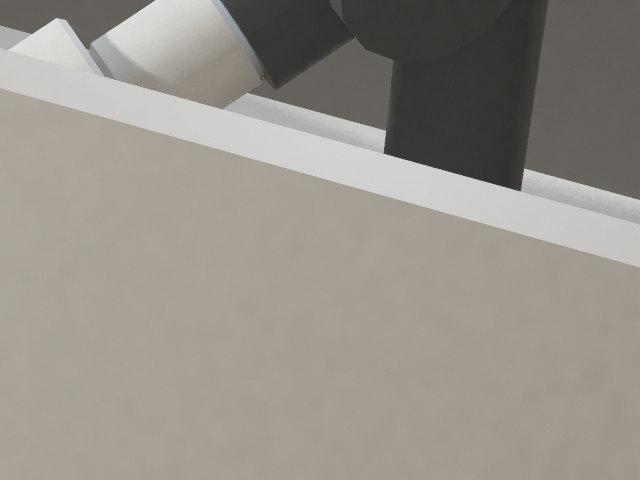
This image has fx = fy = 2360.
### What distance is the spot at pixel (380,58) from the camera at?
3.531 metres

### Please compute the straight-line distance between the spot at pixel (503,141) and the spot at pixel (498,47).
0.045 metres

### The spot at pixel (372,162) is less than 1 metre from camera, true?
yes

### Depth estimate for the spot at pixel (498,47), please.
0.894 metres

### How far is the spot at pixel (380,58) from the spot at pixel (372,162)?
2.910 metres

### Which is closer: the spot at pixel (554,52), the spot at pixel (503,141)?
the spot at pixel (503,141)

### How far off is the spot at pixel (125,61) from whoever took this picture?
0.856 metres

